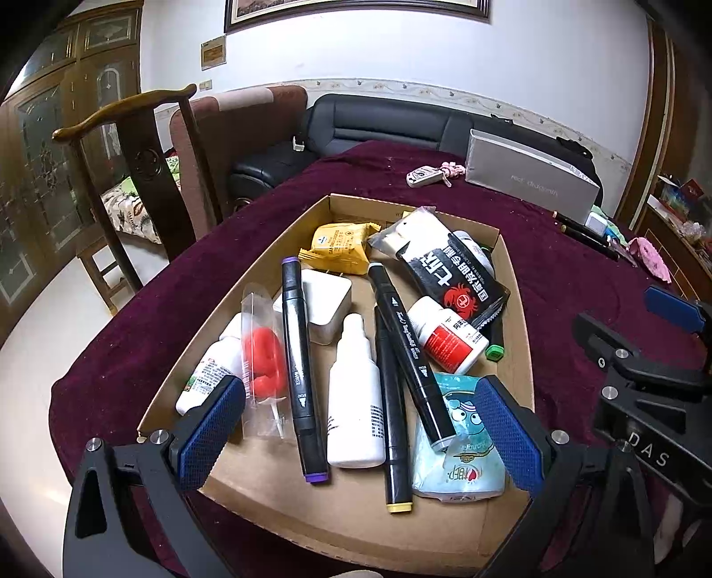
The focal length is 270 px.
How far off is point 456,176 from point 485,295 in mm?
388

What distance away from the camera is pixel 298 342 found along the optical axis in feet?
0.51

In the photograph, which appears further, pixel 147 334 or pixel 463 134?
pixel 463 134

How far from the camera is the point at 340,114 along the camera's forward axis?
130.1 cm

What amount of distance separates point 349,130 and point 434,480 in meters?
1.62

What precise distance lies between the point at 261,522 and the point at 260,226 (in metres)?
0.29

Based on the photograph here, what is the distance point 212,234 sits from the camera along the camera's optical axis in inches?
11.14

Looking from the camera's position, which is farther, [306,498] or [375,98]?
[375,98]

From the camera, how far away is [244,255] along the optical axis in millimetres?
256

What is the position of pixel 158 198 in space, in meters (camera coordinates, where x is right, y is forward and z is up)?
(-0.497, 0.518, 0.258)

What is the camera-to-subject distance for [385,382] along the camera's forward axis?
0.15 metres

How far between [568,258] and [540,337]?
0.20 m

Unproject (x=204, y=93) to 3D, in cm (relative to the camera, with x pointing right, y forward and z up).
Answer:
(-129.6, 153.8, 177.3)

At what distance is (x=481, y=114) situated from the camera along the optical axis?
1230 millimetres

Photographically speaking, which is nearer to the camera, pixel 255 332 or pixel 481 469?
pixel 481 469

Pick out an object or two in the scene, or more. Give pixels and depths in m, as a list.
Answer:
- shallow cardboard tray (510, 281): 0.214 m
- blue cartoon sachet (463, 449): 0.120 m
- white dropper bottle (354, 400): 0.135 m
- wooden chair (147, 151): 0.449 m
- yellow packet (338, 245): 0.232 m
- black crab-print pouch (450, 276): 0.201 m

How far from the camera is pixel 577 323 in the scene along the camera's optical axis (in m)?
0.11

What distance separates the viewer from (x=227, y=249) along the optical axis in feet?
0.86
